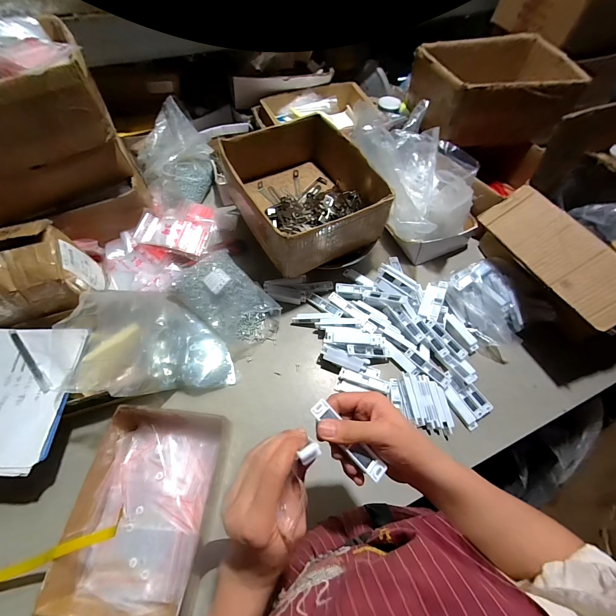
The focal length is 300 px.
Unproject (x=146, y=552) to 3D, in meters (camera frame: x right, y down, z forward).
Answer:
(-0.224, 0.339, 0.415)

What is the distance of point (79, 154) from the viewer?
55.3 centimetres

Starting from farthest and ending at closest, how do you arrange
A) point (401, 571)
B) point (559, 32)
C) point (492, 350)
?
1. point (559, 32)
2. point (492, 350)
3. point (401, 571)

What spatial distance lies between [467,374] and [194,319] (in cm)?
53.4

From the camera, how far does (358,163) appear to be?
63.0cm

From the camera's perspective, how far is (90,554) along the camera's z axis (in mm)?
420

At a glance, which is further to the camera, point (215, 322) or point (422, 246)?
point (422, 246)

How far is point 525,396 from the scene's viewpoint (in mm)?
556

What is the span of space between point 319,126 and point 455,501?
729 mm

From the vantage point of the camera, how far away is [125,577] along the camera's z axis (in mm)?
406

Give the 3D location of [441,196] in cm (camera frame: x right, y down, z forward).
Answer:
(30.0, -25.1, 67.0)

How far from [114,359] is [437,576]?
1.681 feet

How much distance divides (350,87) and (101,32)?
23.58 inches

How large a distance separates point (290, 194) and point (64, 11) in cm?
51.8

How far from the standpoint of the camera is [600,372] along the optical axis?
0.598 m

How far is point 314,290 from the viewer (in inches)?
26.40

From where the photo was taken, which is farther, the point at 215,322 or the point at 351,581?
the point at 215,322

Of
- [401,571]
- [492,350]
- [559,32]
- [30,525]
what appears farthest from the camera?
[559,32]

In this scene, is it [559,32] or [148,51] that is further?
[559,32]

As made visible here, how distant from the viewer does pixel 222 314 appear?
595 millimetres

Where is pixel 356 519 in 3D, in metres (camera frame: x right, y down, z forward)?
(0.063, 0.274, 0.387)

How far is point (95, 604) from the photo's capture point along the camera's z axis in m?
0.385

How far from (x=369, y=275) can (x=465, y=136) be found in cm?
39.6
